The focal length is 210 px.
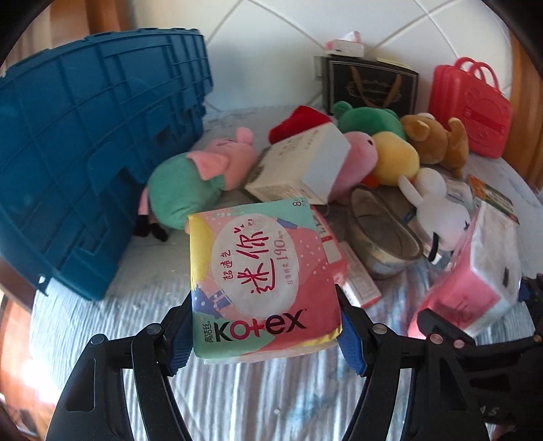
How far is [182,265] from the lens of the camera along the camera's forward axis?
237 millimetres

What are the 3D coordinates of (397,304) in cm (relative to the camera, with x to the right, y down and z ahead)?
(12.8, 7.4, 17.0)

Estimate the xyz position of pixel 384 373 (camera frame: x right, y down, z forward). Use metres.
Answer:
(0.037, 0.047, 0.048)

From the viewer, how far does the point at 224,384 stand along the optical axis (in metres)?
0.144

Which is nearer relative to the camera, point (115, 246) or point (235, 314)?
point (235, 314)

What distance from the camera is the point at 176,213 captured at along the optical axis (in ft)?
0.789

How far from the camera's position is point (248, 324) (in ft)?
0.274

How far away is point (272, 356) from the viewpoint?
0.086 meters

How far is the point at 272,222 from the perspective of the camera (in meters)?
0.107

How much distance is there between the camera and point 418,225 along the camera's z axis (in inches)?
7.32

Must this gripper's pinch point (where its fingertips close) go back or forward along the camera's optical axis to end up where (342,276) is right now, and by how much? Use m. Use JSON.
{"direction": "forward", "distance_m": 0.038}

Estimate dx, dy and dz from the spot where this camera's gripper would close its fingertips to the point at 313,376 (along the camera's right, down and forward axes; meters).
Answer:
(0.037, 0.088, 0.012)

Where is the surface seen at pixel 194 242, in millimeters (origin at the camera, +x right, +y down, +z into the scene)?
(-38, 7, 102)

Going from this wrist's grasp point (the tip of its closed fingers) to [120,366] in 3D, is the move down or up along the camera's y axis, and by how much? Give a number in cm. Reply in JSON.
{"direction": "down", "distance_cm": 2.3}

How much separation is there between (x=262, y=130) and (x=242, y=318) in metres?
0.485

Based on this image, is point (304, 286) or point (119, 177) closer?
point (304, 286)

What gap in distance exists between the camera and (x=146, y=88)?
0.207 meters

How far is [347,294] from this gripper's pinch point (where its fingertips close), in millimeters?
90

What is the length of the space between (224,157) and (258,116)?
39.1 cm

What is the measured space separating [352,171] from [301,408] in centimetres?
24.1

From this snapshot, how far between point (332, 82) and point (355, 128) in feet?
0.977

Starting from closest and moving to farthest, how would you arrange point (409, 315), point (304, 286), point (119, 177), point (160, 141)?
point (304, 286) < point (409, 315) < point (119, 177) < point (160, 141)

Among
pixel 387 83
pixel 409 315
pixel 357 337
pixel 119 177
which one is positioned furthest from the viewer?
pixel 387 83

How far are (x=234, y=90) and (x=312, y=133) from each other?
0.592m

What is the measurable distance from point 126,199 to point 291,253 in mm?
235

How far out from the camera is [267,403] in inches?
5.11

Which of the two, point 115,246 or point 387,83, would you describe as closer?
point 115,246
